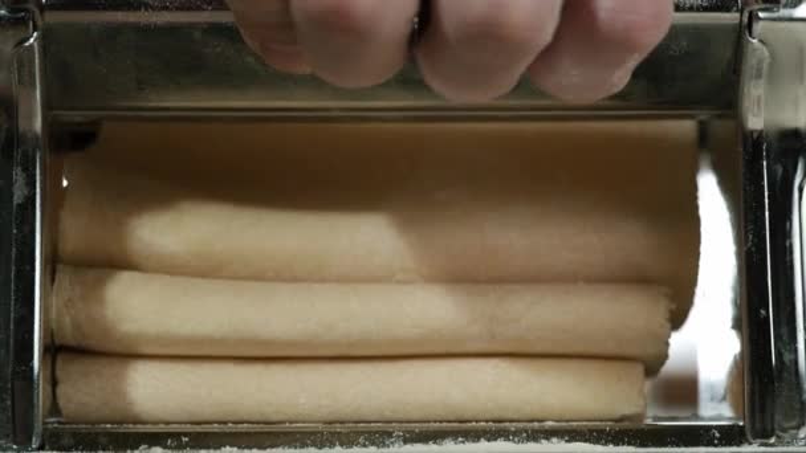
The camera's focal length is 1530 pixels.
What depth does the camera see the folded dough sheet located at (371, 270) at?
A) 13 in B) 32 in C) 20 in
A) 13 in
